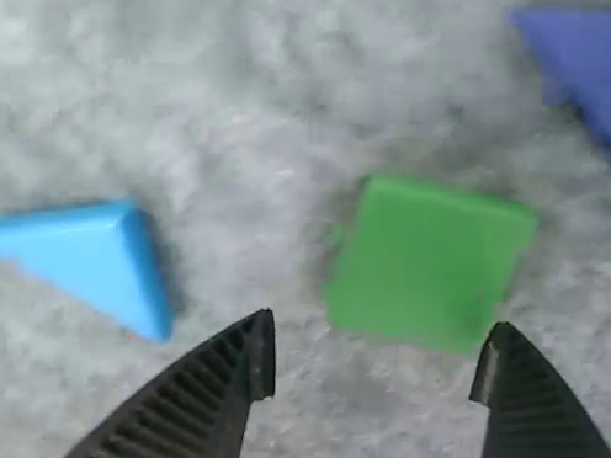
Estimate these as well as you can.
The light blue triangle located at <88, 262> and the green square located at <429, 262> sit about 3 inches from each other.
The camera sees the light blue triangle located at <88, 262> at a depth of 5 inches.
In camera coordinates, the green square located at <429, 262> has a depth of 5 inches.
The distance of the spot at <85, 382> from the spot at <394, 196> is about 4 inches.
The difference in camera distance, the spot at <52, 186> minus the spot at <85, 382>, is -1 inch.
